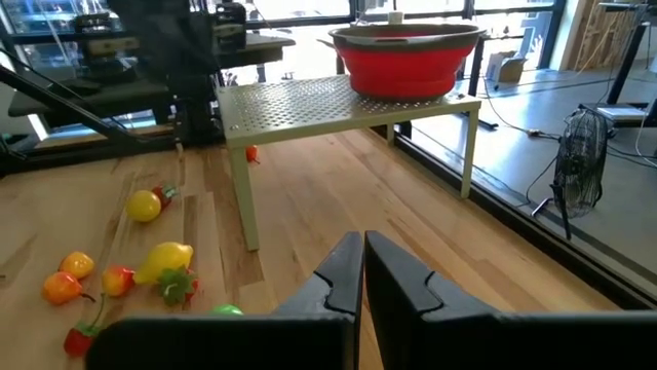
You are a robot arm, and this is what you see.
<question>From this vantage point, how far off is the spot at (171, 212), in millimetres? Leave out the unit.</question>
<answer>493</answer>
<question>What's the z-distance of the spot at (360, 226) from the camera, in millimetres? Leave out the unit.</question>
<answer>452</answer>
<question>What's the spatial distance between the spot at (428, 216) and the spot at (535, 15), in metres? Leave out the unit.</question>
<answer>4.982</answer>
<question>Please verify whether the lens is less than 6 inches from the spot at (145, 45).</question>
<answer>no</answer>
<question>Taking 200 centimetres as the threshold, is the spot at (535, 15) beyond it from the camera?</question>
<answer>yes</answer>
